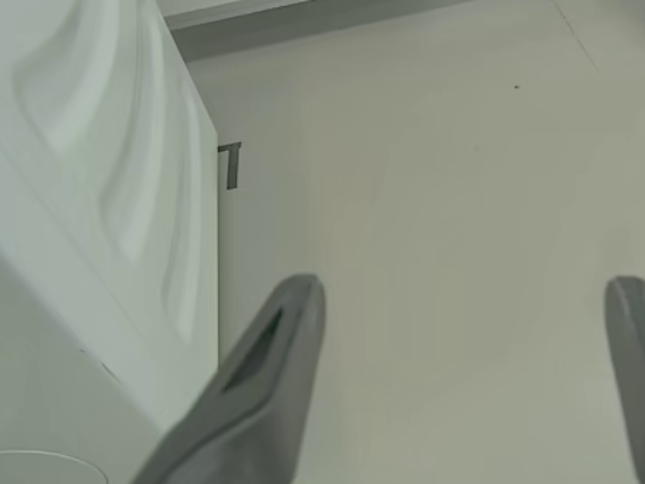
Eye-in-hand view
Could you tell me how far apart the surface at 60,180 and the surface at 138,113 really are? Measure in inches. Digits only. 7.2
how far is the surface at 427,332 from the surface at 179,293 in real life
Measure in inches. Digits only. 7.7
Of the two, the surface at 138,113 and the surface at 60,180, which is closest to the camera? surface at 60,180
Quick one: depth of the surface at 363,480? Measure in inches. Digits only. 19.8
What's the spatial distance between the surface at 597,151 and the surface at 363,480? Measure in inches. Digits only. 15.7
Need to know if the surface at 597,151 is further from the camera than the surface at 427,332. (Y/N) Y
Camera-to-surface at 471,353 range? Measure in inches. Digits only. 21.8
